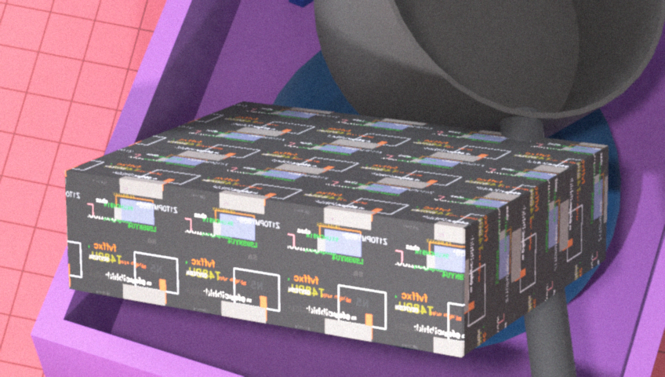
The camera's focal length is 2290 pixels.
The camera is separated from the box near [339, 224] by 1.05 m.
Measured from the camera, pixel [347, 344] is 1.27 m away.
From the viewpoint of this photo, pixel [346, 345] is 1.27 m away.
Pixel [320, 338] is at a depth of 1.27 m.
